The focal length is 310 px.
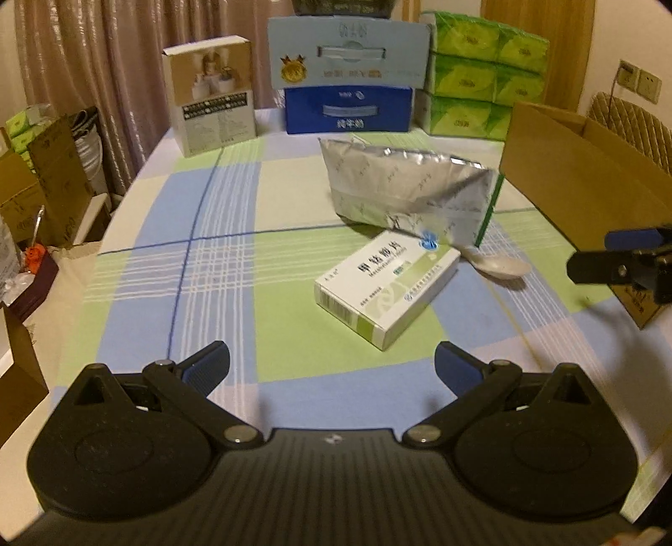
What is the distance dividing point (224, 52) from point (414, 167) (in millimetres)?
362

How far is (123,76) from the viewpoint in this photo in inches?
39.87

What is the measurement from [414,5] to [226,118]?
862 mm

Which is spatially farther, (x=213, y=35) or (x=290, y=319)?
(x=213, y=35)

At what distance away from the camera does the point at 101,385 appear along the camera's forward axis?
0.071m

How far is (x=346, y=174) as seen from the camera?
11.98 inches

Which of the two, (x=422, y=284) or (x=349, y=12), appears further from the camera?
(x=349, y=12)

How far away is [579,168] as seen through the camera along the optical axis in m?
0.281

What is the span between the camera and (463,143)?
529 mm

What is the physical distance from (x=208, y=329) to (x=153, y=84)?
58.63 inches

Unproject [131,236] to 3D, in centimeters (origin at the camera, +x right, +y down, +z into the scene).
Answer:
(-24.3, -3.8, 32.2)

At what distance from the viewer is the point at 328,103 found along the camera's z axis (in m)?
0.490

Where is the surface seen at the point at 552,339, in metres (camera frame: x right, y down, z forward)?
(0.198, 0.065, 0.226)

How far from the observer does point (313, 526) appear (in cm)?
3.7

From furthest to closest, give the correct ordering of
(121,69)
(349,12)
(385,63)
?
(121,69), (385,63), (349,12)

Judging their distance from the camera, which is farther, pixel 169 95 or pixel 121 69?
pixel 121 69

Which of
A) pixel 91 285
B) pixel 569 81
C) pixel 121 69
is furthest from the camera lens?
pixel 121 69

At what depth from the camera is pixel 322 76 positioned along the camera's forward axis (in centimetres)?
45.4

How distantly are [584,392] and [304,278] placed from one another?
242mm

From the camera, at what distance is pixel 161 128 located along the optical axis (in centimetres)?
128.4

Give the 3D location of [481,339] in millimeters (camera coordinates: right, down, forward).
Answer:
(122, 59, 232)

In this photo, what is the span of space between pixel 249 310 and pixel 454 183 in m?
0.203

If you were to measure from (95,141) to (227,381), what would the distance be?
143.8 cm
